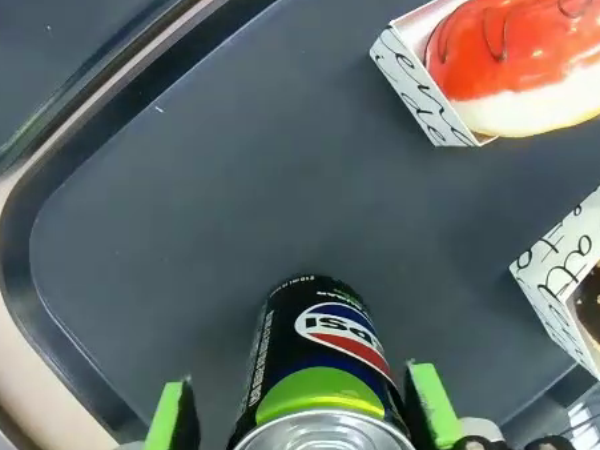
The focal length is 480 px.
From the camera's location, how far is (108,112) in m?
0.20

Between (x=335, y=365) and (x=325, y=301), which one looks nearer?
(x=335, y=365)

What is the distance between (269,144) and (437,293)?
103 mm

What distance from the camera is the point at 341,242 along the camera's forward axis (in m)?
0.21

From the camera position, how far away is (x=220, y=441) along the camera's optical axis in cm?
23.1

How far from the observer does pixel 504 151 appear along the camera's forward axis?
0.21 meters

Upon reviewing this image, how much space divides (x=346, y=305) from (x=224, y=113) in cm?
9.7

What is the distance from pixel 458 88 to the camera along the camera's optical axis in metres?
0.14

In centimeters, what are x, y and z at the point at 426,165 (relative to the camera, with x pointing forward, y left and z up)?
(20.9, -5.6, 2.7)

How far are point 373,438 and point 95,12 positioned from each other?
8.13 inches

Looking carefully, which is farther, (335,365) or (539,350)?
(539,350)

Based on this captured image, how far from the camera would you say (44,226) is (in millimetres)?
211

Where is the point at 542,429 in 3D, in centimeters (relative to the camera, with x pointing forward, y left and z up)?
(22.7, -13.6, -11.1)

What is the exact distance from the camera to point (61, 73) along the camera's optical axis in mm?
199

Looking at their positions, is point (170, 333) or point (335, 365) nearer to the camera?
point (335, 365)

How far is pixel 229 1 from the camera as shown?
196 millimetres

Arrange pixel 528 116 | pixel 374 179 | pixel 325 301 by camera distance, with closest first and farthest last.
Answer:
pixel 528 116 → pixel 325 301 → pixel 374 179

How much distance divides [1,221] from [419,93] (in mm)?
201

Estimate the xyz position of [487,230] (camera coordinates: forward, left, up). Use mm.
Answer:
(215, -88, -2)

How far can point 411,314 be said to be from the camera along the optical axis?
0.726ft

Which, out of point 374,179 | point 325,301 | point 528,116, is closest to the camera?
point 528,116

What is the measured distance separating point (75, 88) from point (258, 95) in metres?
0.09

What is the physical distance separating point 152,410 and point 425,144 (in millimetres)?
187
